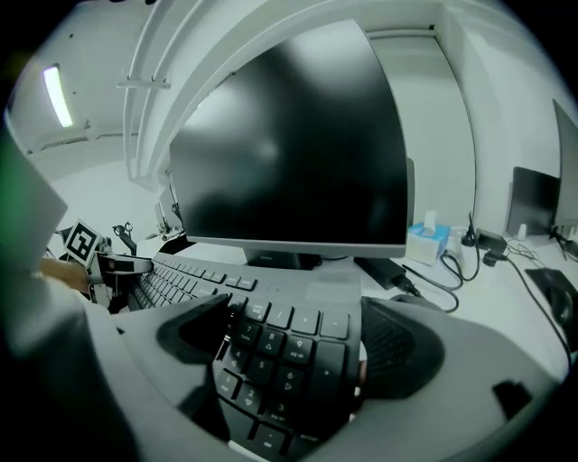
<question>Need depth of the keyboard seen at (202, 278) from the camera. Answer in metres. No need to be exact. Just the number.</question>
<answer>0.13</answer>
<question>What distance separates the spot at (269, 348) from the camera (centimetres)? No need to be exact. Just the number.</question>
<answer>7</answer>
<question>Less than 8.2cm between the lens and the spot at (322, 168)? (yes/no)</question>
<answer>No.</answer>
